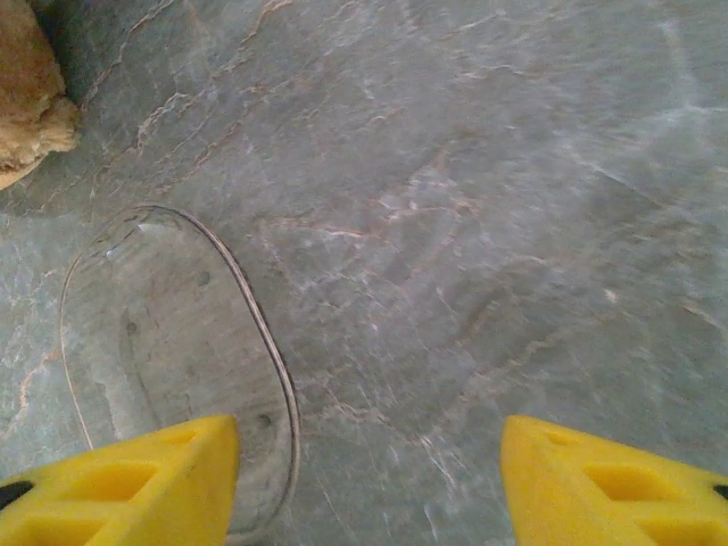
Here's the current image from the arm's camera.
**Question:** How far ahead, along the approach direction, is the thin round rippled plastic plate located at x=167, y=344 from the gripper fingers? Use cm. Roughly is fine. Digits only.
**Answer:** 11

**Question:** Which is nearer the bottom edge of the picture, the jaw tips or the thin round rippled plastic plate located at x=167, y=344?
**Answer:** The jaw tips

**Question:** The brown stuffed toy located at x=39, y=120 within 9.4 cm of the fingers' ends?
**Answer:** No

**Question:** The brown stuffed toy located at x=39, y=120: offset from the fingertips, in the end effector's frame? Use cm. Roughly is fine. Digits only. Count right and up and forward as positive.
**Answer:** -16, 4, 15

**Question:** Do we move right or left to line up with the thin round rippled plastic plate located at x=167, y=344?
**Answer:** left

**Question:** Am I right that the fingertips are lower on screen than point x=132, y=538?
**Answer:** No

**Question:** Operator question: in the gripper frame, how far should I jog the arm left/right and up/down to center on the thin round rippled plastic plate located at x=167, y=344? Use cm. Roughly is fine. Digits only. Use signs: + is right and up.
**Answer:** -10, -5

